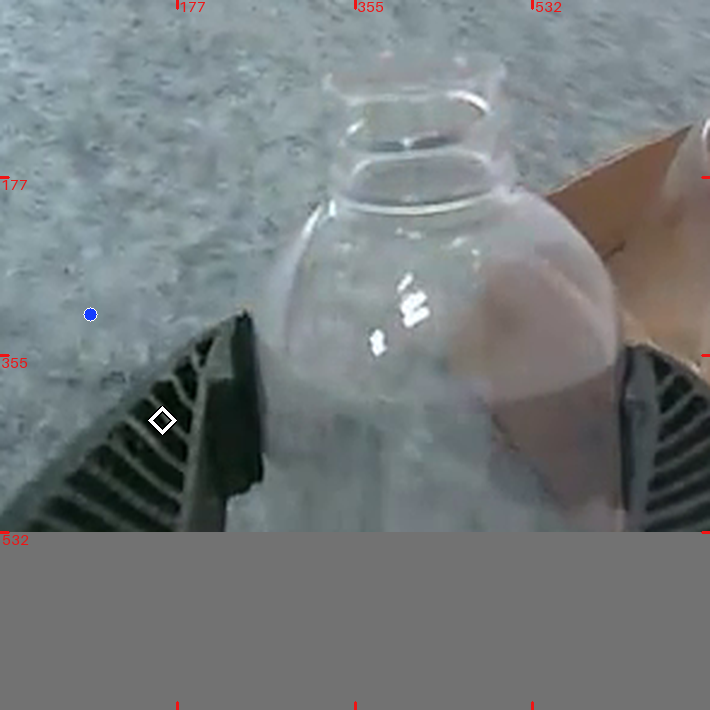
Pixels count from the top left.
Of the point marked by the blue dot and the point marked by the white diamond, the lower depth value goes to the point marked by the white diamond.
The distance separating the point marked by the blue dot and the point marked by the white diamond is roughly 5.8 inches.
